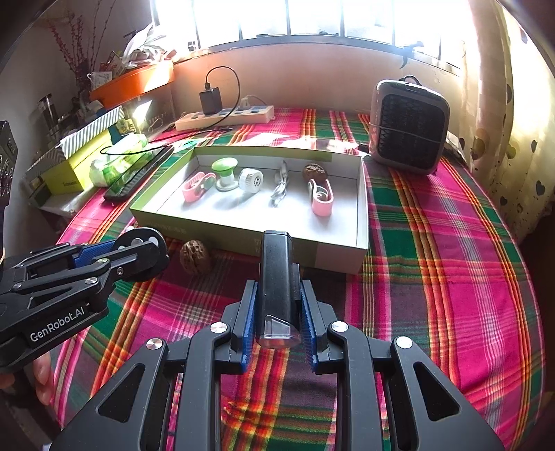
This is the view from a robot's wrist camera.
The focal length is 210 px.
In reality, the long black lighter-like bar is 2.0 cm wide.
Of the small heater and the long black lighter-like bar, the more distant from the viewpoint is the small heater.
